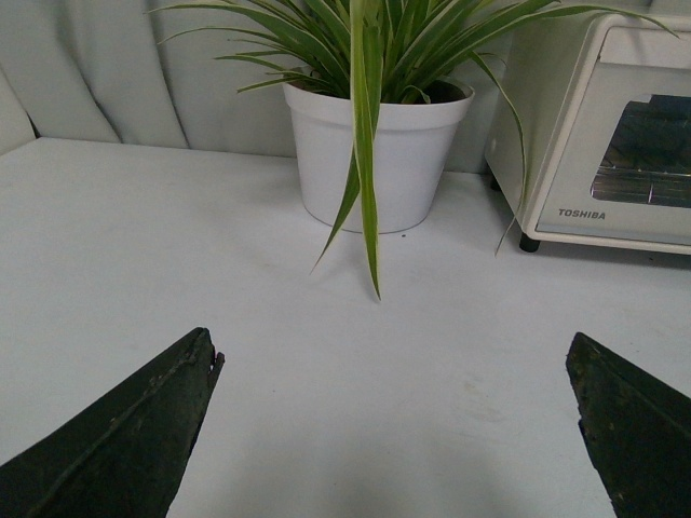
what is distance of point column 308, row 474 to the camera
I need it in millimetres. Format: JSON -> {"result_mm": 220}
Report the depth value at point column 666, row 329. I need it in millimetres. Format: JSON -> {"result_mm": 341}
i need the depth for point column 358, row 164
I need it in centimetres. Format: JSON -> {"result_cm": 28.4}
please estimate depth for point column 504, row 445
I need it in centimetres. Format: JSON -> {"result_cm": 24.1}
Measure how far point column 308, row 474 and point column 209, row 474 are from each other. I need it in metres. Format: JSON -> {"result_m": 0.049}
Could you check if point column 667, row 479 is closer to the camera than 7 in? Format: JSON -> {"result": true}
